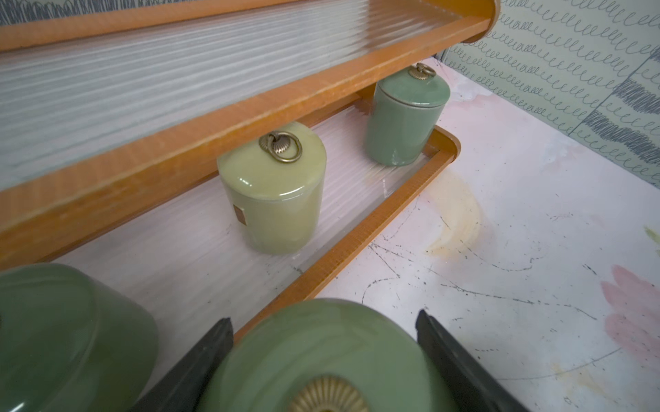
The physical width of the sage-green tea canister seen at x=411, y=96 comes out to 7.4 cm.
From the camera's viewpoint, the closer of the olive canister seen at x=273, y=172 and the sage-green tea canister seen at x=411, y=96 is the olive canister.
